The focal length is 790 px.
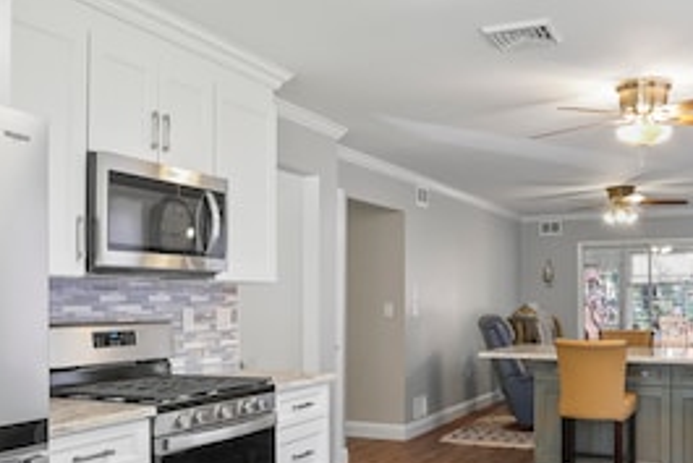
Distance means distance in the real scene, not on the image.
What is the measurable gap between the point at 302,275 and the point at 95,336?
2.03 metres

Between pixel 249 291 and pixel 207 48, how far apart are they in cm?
172

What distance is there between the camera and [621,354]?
460 cm

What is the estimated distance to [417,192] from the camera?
24.5 feet

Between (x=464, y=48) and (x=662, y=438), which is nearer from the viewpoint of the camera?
(x=464, y=48)

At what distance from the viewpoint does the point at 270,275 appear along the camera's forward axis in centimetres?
398

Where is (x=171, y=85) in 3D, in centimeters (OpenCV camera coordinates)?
(-73, -61, 338)

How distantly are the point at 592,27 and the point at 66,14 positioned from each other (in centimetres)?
211

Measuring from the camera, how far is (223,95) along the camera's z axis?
3.70m

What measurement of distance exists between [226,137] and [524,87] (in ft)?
5.59

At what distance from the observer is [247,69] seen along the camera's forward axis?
12.7ft

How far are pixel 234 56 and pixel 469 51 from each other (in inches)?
43.4

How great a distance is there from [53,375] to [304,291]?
2.24 meters

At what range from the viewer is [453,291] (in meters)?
8.32

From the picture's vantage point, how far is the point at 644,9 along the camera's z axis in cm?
319

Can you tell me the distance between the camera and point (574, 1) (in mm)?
3127

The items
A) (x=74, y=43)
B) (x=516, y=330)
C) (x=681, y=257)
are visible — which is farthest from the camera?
(x=681, y=257)

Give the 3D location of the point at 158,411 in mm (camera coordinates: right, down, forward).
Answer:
(-638, 618, 2654)

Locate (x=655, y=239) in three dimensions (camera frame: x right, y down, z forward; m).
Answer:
(4.02, 0.12, 10.13)

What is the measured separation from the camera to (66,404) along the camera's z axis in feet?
8.88

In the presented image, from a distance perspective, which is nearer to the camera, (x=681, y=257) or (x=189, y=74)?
(x=189, y=74)

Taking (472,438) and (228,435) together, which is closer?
(228,435)

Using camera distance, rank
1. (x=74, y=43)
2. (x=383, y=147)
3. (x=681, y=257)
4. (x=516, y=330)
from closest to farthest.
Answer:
(x=74, y=43)
(x=383, y=147)
(x=516, y=330)
(x=681, y=257)
